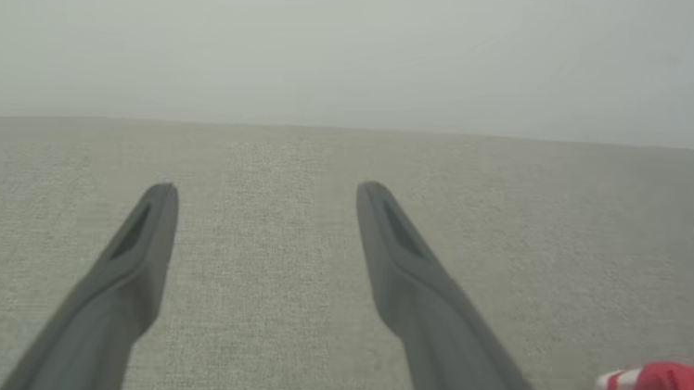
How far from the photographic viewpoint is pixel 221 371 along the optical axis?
0.713 ft

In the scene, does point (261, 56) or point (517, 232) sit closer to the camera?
point (517, 232)

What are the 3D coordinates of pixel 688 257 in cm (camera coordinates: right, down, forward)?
(23.8, 4.3, 34.9)

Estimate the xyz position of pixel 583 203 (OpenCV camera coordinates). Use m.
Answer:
(0.188, 0.005, 0.393)

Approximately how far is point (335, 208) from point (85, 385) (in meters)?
0.28

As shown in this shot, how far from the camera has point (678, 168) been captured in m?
0.48

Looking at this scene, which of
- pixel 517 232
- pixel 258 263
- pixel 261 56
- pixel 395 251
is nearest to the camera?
pixel 395 251

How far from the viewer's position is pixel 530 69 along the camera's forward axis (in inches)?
25.63

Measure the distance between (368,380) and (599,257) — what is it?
0.20 m

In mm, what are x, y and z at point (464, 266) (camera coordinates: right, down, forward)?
(73, 44, 304)

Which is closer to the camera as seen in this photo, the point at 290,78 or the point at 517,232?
the point at 517,232

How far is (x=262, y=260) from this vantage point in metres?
0.28

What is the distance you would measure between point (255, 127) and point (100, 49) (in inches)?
10.67

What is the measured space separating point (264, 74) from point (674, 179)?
0.46m

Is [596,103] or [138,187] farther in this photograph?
[596,103]

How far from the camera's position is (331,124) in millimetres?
644

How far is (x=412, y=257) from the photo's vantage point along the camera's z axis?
0.08 metres

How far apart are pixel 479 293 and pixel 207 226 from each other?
0.577 ft

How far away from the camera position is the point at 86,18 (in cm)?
51.2

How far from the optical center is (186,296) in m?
0.25

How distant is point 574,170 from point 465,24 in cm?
26.0

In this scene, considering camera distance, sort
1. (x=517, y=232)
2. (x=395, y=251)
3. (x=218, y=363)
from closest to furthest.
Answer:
1. (x=395, y=251)
2. (x=218, y=363)
3. (x=517, y=232)

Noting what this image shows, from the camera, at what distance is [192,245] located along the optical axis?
283mm
